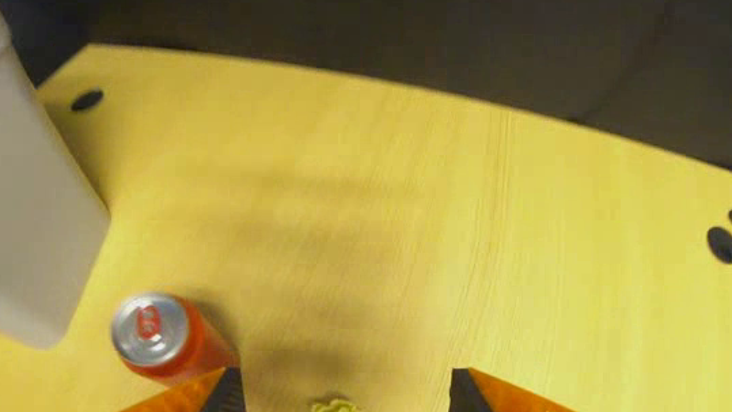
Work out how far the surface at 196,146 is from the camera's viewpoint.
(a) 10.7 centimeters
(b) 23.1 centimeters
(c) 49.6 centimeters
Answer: (c)
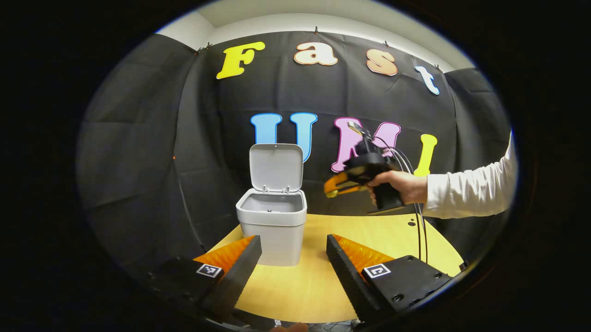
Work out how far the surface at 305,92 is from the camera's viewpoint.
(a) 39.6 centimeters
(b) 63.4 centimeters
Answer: (b)
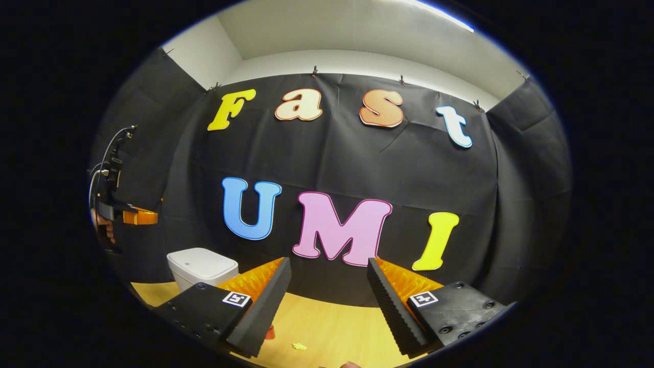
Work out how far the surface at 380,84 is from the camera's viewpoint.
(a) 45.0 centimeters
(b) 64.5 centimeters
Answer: (b)
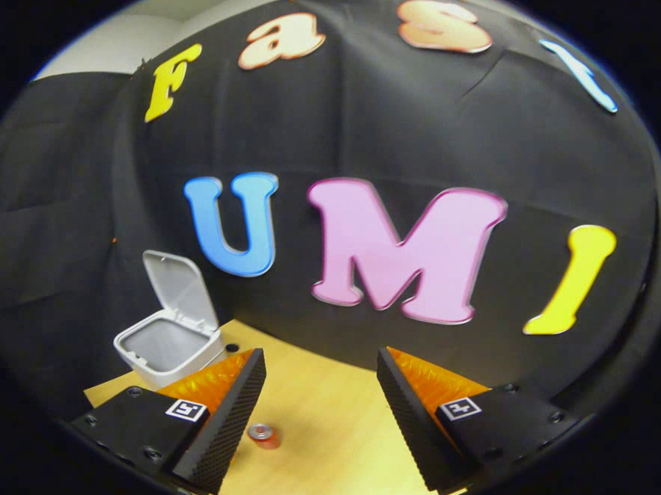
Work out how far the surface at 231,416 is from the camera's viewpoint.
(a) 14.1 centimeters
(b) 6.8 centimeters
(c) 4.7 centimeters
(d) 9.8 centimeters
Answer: (b)
